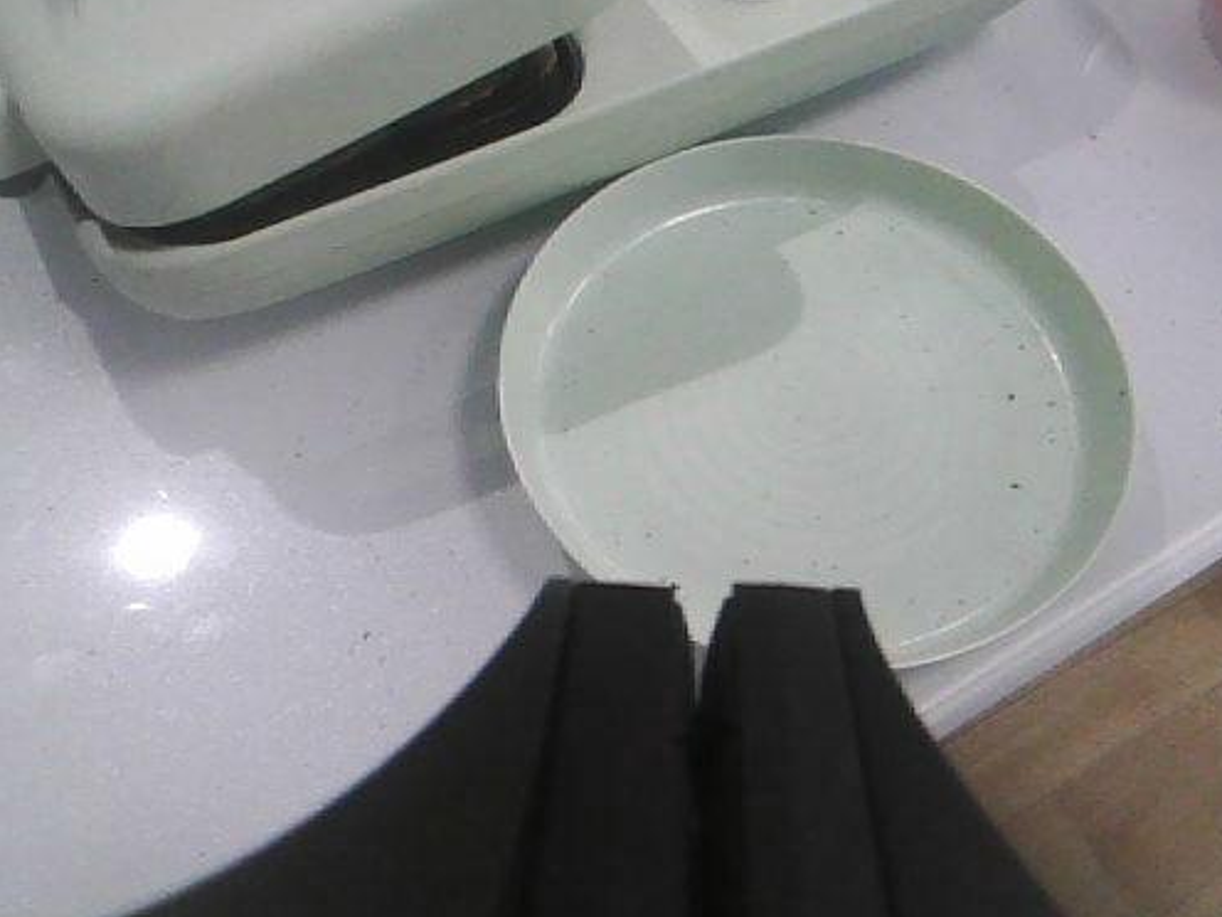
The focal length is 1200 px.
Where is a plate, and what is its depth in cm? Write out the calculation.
Position in the image: (809, 363)
Edge pixels: (500, 357), (1131, 436)
Size in pixels = sqrt((1131 - 500)**2 + (436 - 357)**2) = 636 px
Actual size ~ 18.4 cm
Depth = focal length * actual size / size in pixels = 1200 * 18.4 / 636 = 34.7 cm
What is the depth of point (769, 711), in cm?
9.3
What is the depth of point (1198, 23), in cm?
47.8
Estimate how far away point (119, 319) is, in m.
0.37
